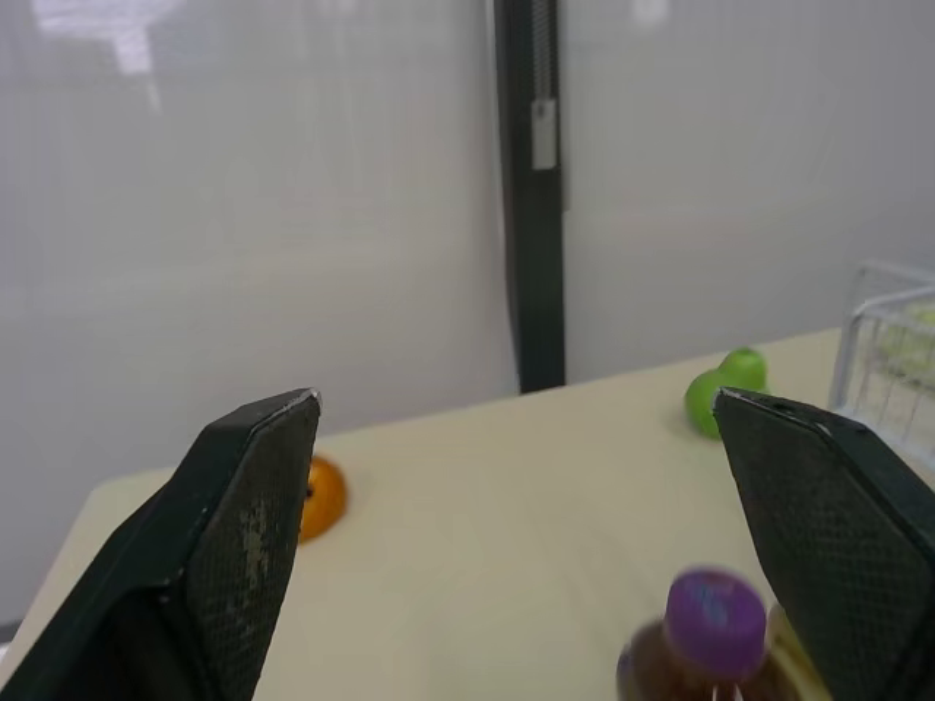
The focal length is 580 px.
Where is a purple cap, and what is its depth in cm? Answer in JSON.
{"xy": [716, 614], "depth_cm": 17.7}
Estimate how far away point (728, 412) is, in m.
0.099
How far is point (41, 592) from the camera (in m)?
0.430
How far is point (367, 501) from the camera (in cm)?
49.4
